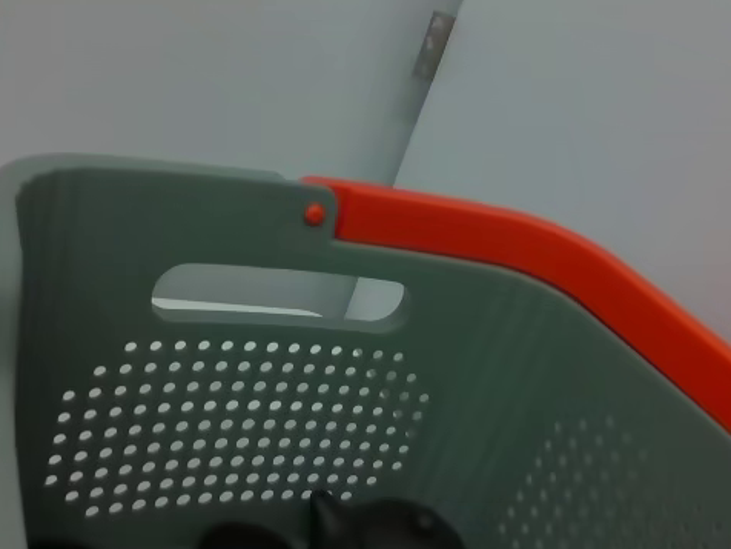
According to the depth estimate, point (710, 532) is 34.0 cm from the camera.
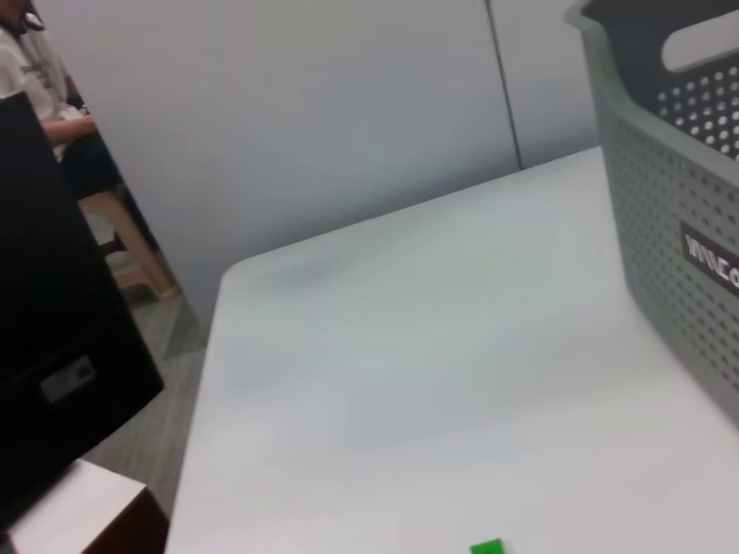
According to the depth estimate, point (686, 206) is 32.4 cm from the camera.
